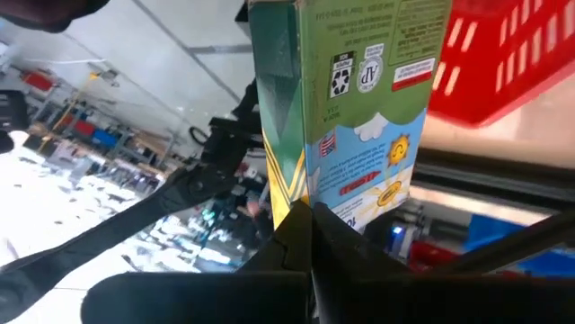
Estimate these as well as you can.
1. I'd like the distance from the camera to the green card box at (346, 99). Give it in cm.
10 cm.
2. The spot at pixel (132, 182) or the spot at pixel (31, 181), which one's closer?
The spot at pixel (31, 181).
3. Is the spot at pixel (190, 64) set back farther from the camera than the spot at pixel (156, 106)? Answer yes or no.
No.
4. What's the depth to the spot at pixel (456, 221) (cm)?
330 cm.
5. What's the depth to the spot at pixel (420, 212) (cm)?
350 cm.
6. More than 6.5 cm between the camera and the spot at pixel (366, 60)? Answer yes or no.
Yes.
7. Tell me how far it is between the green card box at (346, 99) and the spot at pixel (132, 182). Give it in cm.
517 cm.
